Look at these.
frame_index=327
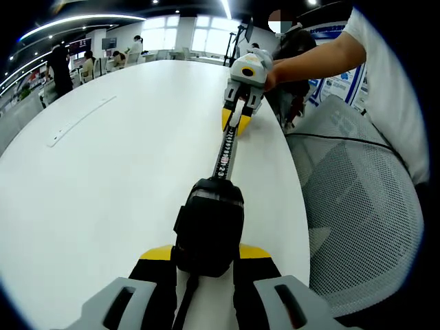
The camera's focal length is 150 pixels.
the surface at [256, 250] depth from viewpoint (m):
0.090
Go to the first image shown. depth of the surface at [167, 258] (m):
0.083
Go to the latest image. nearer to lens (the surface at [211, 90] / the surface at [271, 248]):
surface at [271, 248]
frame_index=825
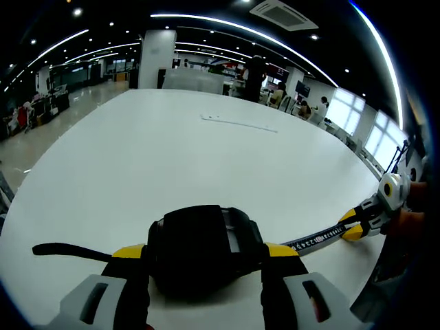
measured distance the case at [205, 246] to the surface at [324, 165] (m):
0.534
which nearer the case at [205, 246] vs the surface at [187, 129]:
case at [205, 246]
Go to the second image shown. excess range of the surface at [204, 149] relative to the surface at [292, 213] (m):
0.093
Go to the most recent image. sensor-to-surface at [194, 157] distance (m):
0.271
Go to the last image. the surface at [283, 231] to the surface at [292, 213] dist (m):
0.046
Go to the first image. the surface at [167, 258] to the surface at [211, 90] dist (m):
0.598
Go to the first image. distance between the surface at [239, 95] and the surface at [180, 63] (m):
1.211
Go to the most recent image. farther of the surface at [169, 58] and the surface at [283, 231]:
surface at [169, 58]
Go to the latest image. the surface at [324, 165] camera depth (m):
0.406
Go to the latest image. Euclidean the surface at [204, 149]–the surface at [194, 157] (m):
0.040
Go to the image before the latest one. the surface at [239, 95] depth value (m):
0.307
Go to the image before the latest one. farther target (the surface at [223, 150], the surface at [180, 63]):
surface at [180, 63]
